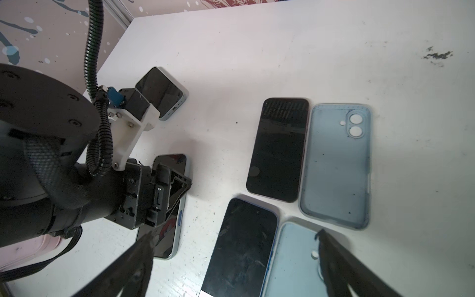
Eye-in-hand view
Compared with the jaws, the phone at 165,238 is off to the left.
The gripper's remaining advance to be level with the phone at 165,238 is 10cm.
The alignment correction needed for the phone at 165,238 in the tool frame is 11cm to the left and 14cm down.
